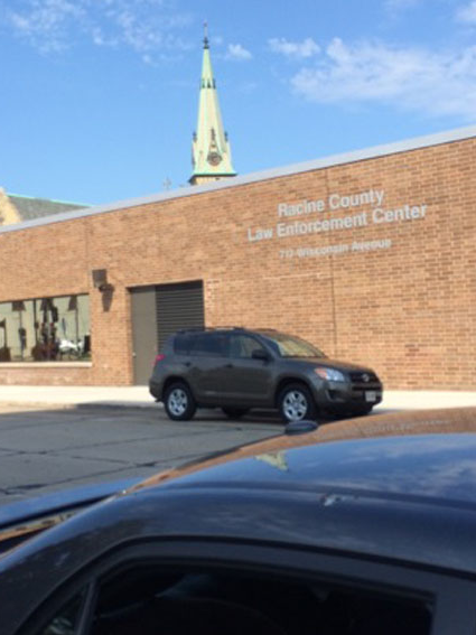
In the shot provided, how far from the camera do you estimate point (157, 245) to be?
75.7ft

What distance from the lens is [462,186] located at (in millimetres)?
17499

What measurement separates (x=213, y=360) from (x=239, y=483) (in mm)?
13626

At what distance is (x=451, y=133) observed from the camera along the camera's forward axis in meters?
17.6

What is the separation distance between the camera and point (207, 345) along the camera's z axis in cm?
1548

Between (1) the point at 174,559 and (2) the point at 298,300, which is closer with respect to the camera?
(1) the point at 174,559

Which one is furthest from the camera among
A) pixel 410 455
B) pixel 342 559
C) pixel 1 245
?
pixel 1 245

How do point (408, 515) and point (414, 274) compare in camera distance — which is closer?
point (408, 515)

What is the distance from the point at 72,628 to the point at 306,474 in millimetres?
549

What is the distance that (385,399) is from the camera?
16.9 m

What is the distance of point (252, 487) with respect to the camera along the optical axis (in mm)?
1683

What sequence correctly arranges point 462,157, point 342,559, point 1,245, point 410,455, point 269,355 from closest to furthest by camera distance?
point 342,559
point 410,455
point 269,355
point 462,157
point 1,245

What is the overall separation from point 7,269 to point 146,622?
1061 inches

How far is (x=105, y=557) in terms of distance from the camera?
1.66m

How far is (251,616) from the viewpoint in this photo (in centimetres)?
179

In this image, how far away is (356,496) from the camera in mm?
1536

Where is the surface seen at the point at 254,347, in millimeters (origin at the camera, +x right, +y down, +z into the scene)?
(289, 525, 14996)

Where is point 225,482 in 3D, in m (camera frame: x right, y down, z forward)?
(-0.03, 0.34, 1.77)

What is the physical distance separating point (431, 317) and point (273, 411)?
444cm

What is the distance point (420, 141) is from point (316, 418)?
7033 mm

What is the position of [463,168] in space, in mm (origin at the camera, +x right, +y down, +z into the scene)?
(4537, -3009, 17476)

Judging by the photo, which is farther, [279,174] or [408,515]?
[279,174]

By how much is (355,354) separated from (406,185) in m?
3.88
